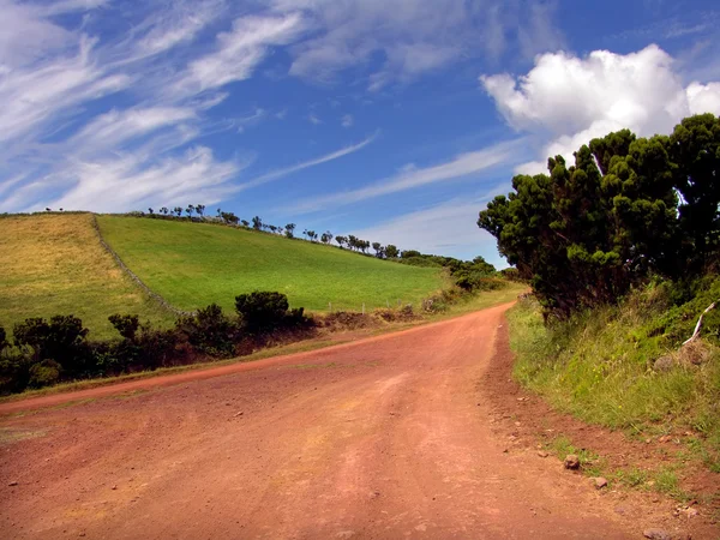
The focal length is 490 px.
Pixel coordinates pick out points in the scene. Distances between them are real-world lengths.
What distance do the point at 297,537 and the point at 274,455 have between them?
2.51 m

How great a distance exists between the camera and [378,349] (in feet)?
65.6

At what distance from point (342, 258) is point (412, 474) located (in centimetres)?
6824

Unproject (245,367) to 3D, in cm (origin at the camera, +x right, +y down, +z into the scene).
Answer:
(-432, 368, 1853)

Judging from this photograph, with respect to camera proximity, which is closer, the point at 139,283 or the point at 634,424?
the point at 634,424

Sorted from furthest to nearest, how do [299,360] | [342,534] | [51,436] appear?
[299,360]
[51,436]
[342,534]

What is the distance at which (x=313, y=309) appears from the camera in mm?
34125

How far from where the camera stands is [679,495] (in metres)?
4.17

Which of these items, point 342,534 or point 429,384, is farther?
point 429,384

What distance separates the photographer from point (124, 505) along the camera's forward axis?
5.27 m

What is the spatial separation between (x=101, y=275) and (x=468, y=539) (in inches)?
1787

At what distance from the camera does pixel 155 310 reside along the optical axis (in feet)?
105

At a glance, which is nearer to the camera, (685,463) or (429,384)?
(685,463)

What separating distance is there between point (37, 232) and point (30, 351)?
45.9 m

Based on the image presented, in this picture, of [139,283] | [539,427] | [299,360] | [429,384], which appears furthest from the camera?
[139,283]

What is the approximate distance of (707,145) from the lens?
27.3 ft

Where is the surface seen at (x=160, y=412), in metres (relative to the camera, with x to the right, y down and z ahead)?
(-4.21, 2.99, 10.36)

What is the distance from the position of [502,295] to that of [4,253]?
50.2m

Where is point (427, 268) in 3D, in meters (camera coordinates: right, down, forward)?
(10.11, -0.27, 73.38)

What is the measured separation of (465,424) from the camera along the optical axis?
291 inches

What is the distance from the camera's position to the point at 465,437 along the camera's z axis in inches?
263

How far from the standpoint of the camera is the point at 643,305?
8.47m

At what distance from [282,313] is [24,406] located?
14.1 meters
